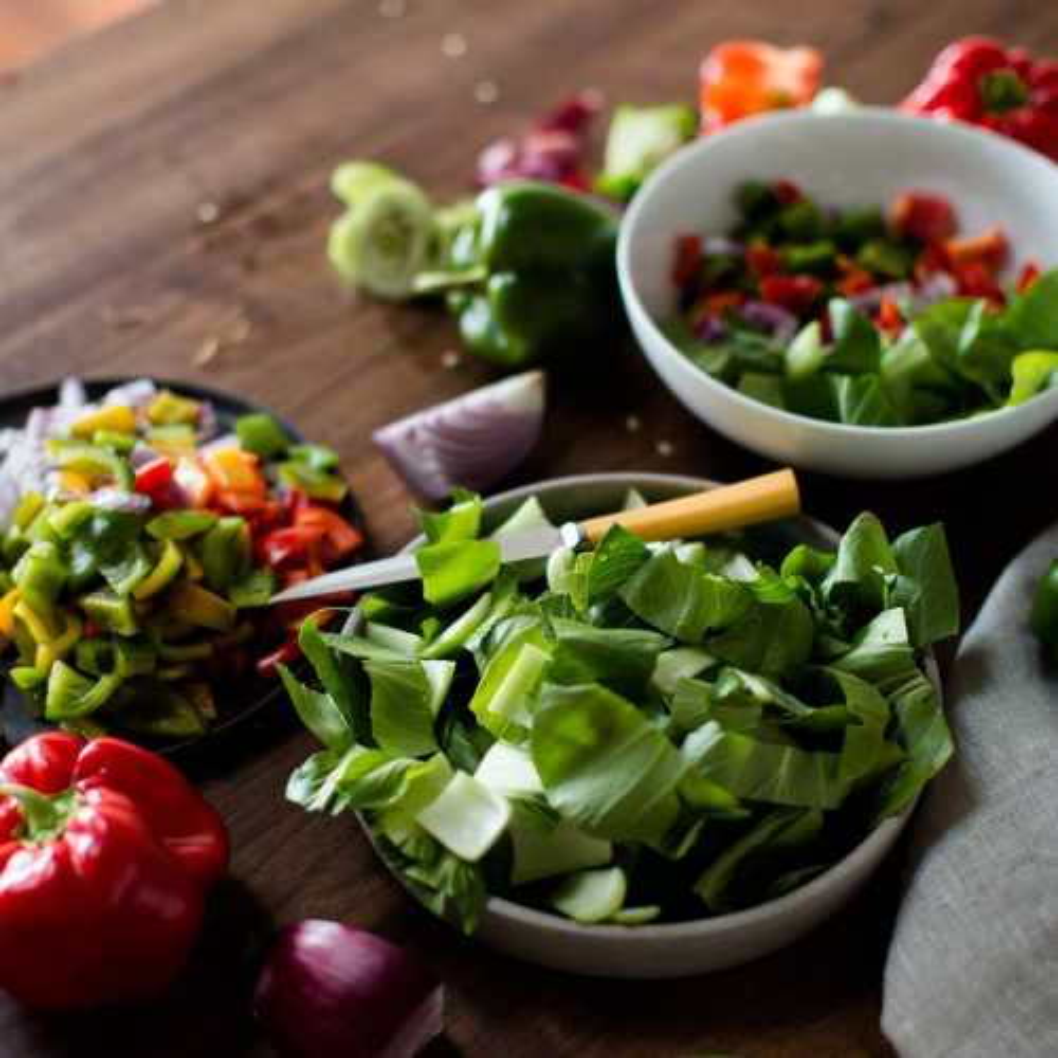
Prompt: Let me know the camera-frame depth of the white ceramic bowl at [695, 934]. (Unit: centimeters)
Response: Looks like 79.7 cm.

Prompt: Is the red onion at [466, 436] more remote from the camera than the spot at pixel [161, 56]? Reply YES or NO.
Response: NO.

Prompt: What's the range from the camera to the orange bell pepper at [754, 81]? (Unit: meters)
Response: Its depth is about 1.144 m.

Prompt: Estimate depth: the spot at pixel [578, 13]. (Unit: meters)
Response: Depth: 1.253 m.

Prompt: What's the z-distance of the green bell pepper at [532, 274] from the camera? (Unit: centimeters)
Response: 103.2 cm, roughly.

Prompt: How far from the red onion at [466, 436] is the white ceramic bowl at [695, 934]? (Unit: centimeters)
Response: The distance is about 28.1 cm.

